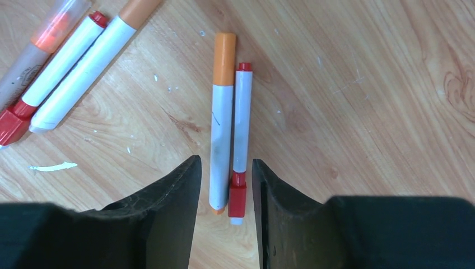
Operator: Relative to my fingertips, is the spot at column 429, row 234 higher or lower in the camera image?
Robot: lower
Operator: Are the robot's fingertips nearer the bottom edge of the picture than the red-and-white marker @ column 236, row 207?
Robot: no
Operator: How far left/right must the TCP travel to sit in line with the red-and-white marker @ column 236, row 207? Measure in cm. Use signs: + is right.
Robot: +0.7
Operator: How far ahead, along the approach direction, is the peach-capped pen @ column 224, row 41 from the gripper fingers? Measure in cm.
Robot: 4.7
